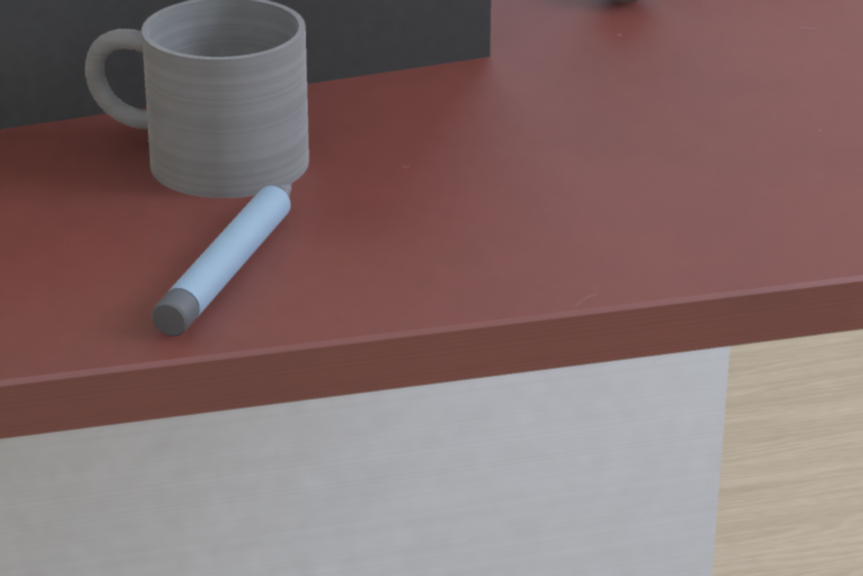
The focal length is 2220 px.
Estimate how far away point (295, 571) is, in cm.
219.6
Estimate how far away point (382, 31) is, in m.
1.238
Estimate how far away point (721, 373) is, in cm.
220.7
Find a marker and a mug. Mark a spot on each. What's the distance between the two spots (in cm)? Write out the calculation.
Marker: pixel (221, 260), depth ≈ 102.3 cm
Mug: pixel (216, 99), depth ≈ 108.7 cm
Difference across the image ≈ 8.0 cm
Depth difference = 108.7 - 102.3 = 6.4 cm
Distance = √(difference across the image² + depth difference²) = √(8.0² + 6.4²) = 10.2 cm
